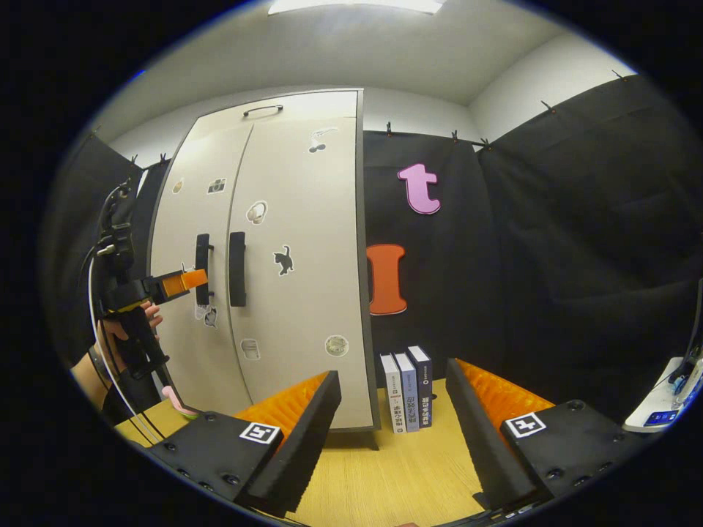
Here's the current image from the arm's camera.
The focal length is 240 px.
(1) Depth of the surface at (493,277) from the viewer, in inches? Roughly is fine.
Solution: 37
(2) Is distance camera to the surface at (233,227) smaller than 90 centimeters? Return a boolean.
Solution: true
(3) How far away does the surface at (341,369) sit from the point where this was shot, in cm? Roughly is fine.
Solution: 41
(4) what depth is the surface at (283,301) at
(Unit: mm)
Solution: 424
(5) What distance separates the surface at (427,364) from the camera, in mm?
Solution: 553
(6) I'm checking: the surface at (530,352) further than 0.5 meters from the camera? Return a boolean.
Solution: true
